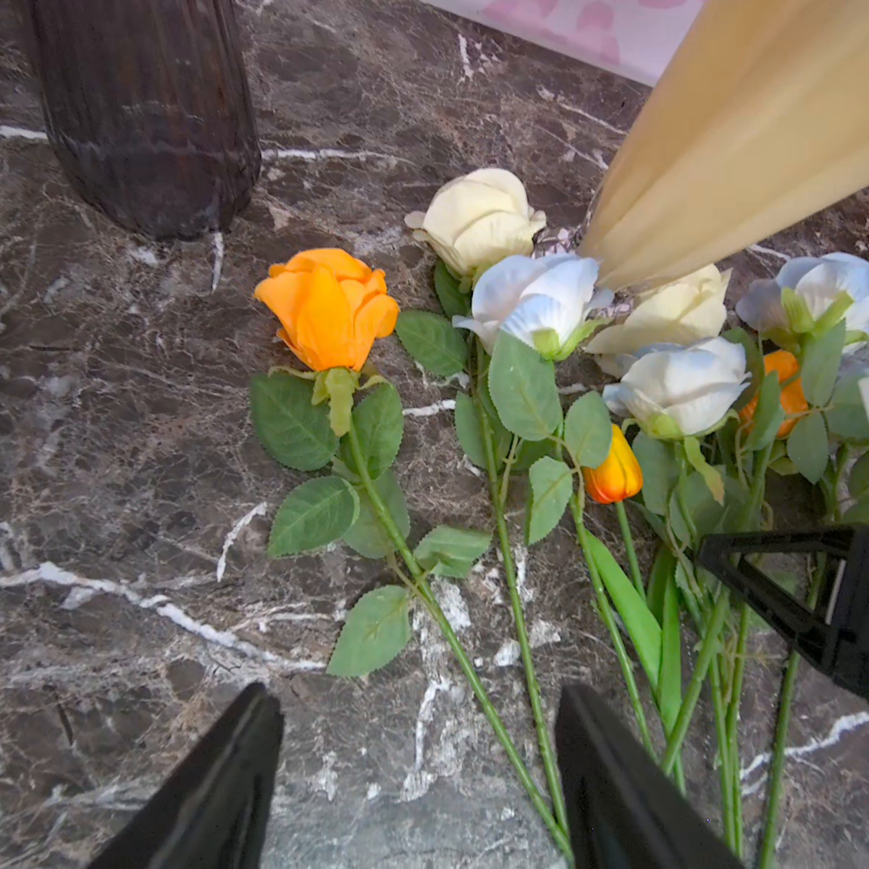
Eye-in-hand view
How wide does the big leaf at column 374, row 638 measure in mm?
34

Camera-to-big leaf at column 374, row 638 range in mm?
257

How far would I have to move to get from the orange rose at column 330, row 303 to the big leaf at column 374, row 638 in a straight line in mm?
164

